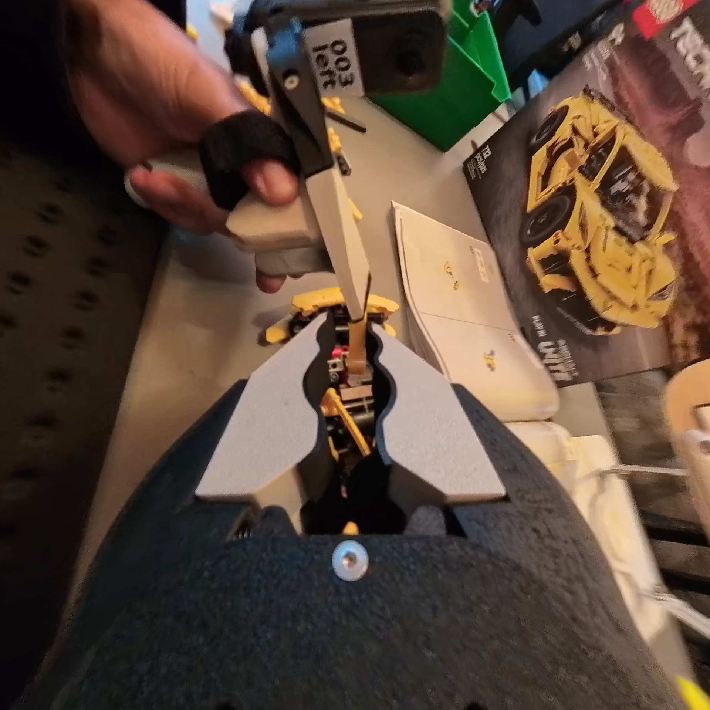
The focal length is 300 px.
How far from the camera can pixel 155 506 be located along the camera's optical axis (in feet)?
0.201

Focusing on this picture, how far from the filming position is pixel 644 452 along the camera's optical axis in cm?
215.9

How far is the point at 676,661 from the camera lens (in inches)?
14.18

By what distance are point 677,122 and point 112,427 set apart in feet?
1.791

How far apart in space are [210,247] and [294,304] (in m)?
0.082

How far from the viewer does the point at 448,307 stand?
342 mm

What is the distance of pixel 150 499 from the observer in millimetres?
62

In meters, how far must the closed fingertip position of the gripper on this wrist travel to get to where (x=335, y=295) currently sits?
0.085

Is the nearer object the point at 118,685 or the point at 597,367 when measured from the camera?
the point at 118,685

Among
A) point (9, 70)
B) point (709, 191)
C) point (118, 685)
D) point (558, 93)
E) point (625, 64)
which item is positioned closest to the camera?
point (118, 685)

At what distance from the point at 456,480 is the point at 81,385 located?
17.6cm

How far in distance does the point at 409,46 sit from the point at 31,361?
0.824ft

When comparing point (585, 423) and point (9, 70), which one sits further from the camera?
point (585, 423)

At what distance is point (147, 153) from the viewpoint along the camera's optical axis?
0.165 meters

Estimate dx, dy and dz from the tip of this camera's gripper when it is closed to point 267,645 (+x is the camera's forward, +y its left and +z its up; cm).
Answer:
(-11.1, 1.1, -5.5)

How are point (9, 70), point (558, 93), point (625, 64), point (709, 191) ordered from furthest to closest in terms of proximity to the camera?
point (558, 93) → point (625, 64) → point (709, 191) → point (9, 70)

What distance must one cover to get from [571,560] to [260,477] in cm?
6.2

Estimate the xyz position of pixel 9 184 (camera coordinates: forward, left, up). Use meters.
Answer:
(0.149, 0.173, 0.085)

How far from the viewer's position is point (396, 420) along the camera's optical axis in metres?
0.081

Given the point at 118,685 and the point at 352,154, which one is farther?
the point at 352,154

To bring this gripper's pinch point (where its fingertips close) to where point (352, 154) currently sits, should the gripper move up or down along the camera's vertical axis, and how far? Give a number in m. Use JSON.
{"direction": "up", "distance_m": 0.218}

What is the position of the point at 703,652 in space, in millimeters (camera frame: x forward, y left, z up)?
(1502, -1758, -1500)

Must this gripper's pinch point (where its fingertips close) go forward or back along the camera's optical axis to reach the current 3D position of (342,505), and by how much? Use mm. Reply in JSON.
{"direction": "forward", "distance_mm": 25}

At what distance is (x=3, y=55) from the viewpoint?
13.3 centimetres

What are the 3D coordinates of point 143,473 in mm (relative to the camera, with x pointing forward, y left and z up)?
(162, 115, -64)

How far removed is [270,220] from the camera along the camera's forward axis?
0.136 metres

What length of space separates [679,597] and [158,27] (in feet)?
9.471
